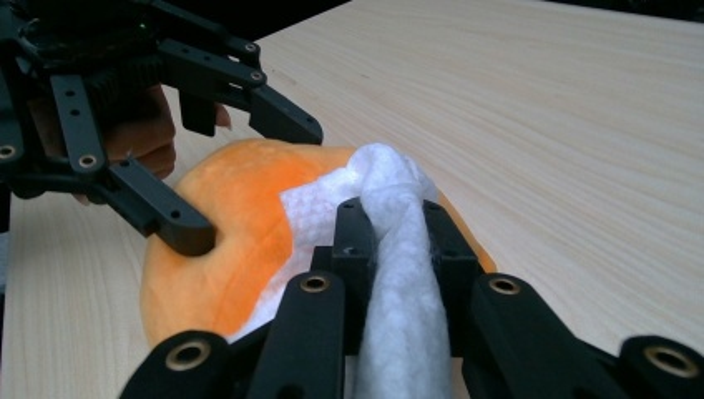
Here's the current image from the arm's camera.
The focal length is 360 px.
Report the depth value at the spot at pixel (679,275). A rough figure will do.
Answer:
18 centimetres.
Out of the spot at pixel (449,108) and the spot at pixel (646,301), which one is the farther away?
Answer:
The spot at pixel (449,108).
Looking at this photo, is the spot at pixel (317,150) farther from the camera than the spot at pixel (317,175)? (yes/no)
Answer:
Yes.
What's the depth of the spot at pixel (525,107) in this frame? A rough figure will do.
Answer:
30 centimetres.
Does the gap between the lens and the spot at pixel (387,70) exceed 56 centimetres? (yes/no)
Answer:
No.
